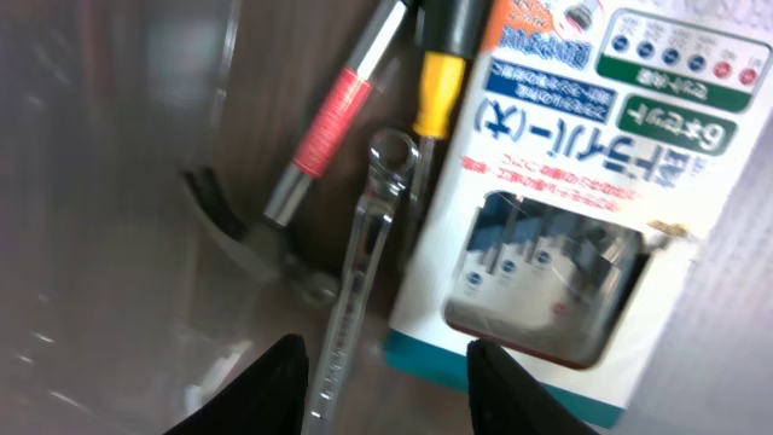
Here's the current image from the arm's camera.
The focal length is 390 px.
the yellow-and-black screwdriver relative to gripper: Right: 1.9 cm, then up: 6.9 cm, then forward: 4.3 cm.
up-down alignment to the slim metal wrench located at 393,149, tool frame: Up: 3.6 cm.
end effector to the slim metal wrench located at 393,149 axial: 5.3 cm.
the slim metal wrench located at 393,149 side-to-side offset: Right: 0.2 cm.
